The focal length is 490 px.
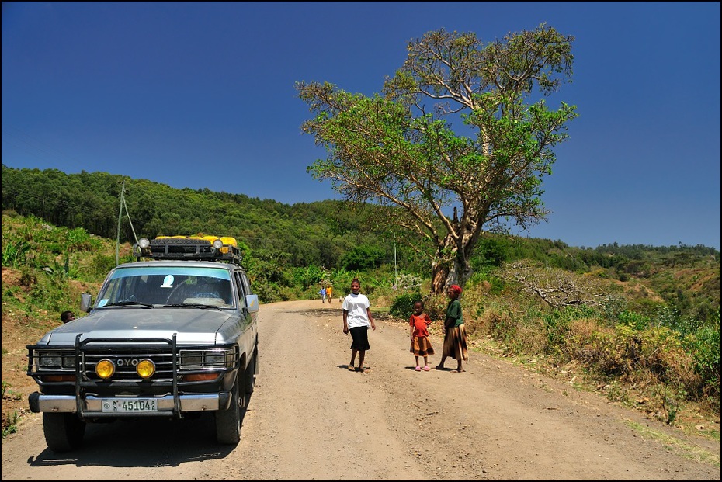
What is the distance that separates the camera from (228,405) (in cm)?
518

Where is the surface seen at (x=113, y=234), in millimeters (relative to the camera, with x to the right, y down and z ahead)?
(-34579, -977, 68812)

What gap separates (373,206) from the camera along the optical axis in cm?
2500

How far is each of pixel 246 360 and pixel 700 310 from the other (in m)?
15.8

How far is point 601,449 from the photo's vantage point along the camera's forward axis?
570cm

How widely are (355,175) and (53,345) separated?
1939cm

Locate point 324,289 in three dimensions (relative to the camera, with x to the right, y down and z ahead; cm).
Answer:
(-312, 423, 4256)

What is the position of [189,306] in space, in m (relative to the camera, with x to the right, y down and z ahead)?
(-2.27, 0.86, 6.50)

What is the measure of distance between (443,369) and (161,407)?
263 inches

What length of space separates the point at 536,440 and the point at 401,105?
17317 mm

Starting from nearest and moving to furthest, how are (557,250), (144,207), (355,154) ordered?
(355,154), (557,250), (144,207)

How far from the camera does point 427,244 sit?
24109 millimetres

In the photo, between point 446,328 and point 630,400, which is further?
point 446,328

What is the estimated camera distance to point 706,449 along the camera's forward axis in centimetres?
586

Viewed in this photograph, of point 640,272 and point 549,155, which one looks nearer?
point 549,155

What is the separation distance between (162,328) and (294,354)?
24.8 ft

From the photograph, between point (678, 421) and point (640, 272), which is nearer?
point (678, 421)

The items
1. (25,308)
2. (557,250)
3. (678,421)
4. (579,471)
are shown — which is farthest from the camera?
(557,250)

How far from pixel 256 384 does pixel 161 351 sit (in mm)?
4202

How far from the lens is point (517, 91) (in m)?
22.7

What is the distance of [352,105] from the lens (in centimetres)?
2312

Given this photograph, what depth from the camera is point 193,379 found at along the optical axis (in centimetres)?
511

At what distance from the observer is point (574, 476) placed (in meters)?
4.83
